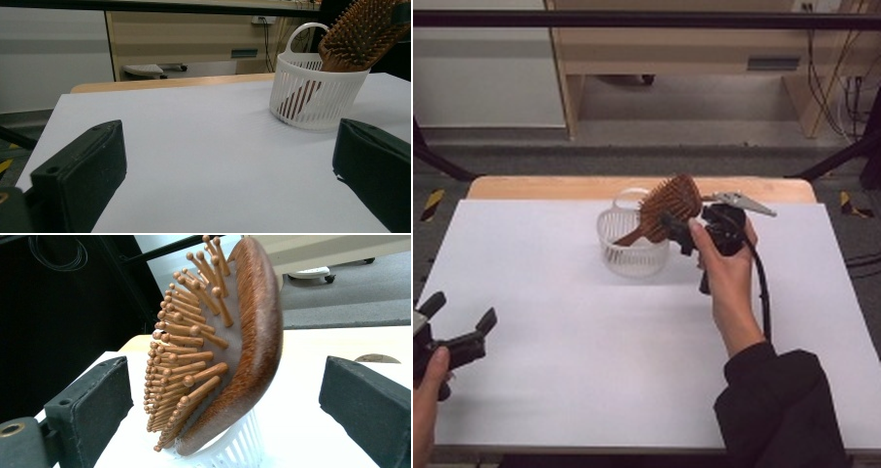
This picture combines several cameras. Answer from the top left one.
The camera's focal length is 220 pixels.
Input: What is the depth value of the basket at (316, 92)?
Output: Approximately 30.1 cm.
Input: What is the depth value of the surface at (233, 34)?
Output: Approximately 150.1 cm.
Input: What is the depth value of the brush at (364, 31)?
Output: Approximately 30.2 cm.
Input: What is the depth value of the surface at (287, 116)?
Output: Approximately 33.9 cm.
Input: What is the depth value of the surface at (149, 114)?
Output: Approximately 34.6 cm.
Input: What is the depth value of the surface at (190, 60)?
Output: Approximately 152.0 cm.
